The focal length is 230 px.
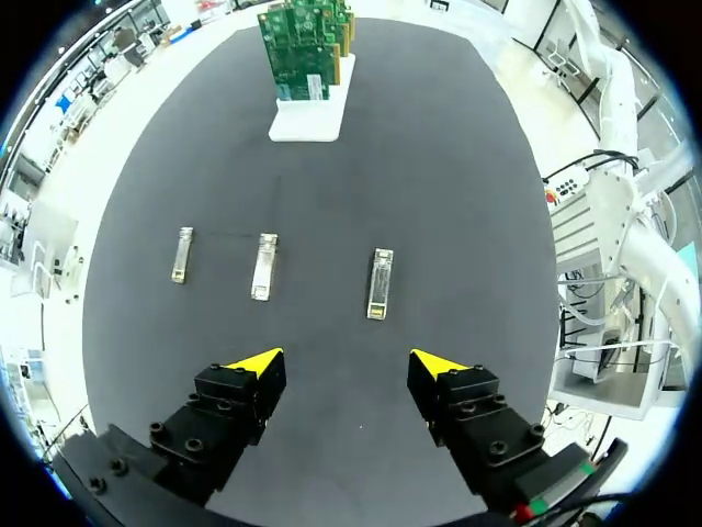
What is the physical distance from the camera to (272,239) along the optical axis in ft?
0.635

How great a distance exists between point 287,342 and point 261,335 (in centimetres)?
2.4

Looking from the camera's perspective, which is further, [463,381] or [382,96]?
[382,96]

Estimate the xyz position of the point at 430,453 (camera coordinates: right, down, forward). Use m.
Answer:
(0.074, 0.178, 0.158)

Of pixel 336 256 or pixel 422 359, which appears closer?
pixel 422 359

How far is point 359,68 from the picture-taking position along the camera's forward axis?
0.879 ft

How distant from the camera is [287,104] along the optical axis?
8.00 inches

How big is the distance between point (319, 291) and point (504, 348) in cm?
18.7

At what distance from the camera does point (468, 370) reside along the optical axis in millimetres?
76

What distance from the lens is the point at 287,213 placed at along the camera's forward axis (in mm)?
208

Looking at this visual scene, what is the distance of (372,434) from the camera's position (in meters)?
0.164

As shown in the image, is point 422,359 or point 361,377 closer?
point 422,359

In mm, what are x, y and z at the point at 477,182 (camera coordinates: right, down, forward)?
(141, -95, 222)

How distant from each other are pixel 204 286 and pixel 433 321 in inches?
8.47

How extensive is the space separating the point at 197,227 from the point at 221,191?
4.6 cm

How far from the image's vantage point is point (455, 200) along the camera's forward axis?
21.5 cm

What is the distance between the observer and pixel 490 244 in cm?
20.6

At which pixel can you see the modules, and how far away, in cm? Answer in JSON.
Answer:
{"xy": [183, 256], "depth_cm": 18.8}
